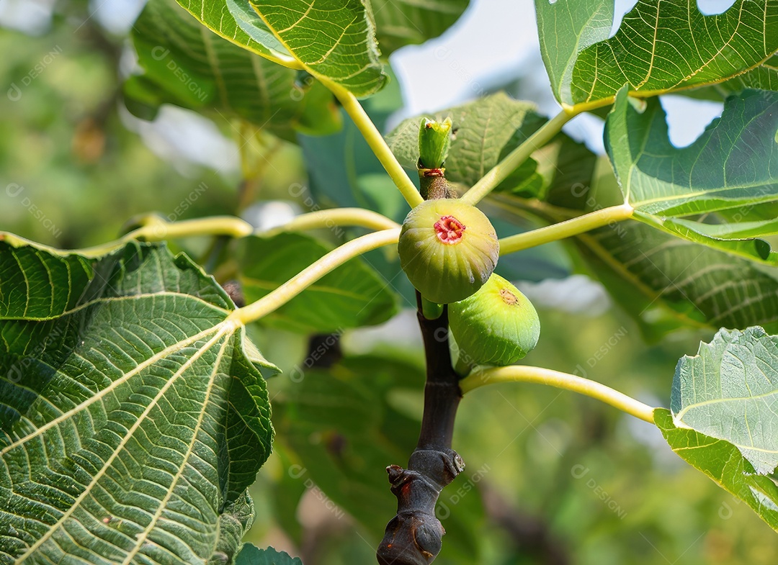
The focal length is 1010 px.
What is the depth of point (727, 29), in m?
0.41
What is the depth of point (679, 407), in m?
0.39
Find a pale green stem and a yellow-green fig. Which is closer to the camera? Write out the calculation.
Pale green stem: at (558, 383), depth: about 39.3 cm
Yellow-green fig: at (447, 250), depth: about 35.6 cm
Compare the depths: 35.6 < 39.3
Closer to the camera: yellow-green fig
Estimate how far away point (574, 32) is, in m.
0.42
